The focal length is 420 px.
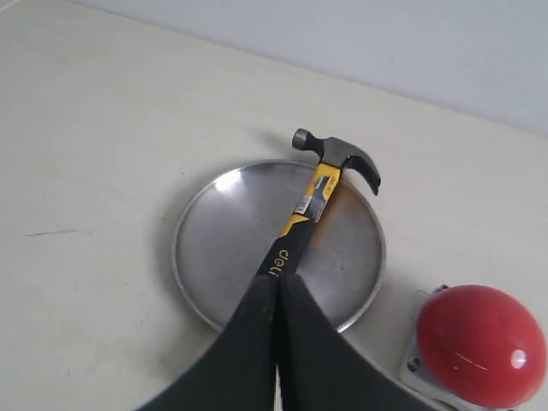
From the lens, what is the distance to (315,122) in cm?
51.9

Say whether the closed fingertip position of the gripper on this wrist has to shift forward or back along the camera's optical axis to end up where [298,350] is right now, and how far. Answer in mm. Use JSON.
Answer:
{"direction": "back", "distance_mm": 41}

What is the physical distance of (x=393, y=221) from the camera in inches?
16.92

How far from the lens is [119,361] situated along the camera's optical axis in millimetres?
350

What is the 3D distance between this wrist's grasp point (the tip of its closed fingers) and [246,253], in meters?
0.288

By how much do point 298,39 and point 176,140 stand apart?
206 millimetres

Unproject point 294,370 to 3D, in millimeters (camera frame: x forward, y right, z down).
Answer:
(73, 4, 31)

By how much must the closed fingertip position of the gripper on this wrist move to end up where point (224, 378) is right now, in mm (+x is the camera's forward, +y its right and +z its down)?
(-50, -9, -3)

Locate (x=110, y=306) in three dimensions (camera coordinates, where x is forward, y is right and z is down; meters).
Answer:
(0.378, -0.144, 0.104)

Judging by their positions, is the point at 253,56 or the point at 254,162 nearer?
the point at 254,162

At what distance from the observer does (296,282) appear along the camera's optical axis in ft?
0.363

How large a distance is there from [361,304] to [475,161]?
0.754 feet

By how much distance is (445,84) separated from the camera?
0.505 m

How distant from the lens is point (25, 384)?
340 mm

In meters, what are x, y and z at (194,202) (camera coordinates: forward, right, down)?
(0.425, -0.078, 0.013)

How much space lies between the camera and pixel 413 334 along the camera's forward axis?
357 millimetres

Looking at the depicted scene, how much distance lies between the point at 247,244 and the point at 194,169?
0.387 feet

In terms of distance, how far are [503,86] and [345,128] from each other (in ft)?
0.581

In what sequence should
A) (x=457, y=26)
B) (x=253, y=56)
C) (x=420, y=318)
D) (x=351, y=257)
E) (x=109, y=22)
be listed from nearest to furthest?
1. (x=420, y=318)
2. (x=351, y=257)
3. (x=457, y=26)
4. (x=253, y=56)
5. (x=109, y=22)

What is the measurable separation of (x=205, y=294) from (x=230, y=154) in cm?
17.7

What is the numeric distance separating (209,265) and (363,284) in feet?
0.463

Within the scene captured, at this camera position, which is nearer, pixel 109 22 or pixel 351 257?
pixel 351 257

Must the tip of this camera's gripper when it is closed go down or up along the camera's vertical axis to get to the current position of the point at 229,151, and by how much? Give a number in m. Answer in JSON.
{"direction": "up", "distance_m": 0.077}

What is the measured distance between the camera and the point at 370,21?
485 mm

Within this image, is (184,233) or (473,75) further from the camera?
(473,75)

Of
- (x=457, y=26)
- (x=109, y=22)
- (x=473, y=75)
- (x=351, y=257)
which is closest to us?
(x=351, y=257)

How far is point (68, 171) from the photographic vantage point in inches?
18.74
